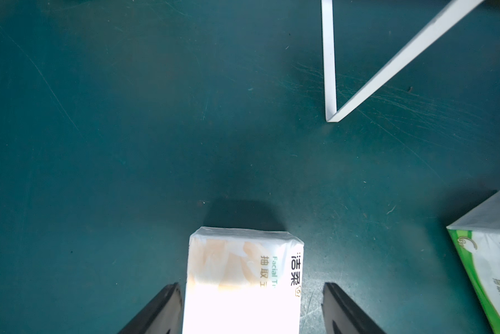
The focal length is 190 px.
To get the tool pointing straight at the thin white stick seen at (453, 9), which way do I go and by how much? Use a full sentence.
The end effector points straight at the thin white stick seen at (453, 9) after shifting 3.2 in to the right and 4.3 in up.

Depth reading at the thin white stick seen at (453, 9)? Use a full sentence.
The thin white stick seen at (453, 9) sits 3.0 in from the camera.

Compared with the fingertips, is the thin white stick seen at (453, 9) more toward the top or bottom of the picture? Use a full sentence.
The thin white stick seen at (453, 9) is closer to the top edge than the fingertips.

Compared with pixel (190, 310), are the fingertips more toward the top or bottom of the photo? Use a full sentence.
The fingertips are closer to the top edge than pixel (190, 310).

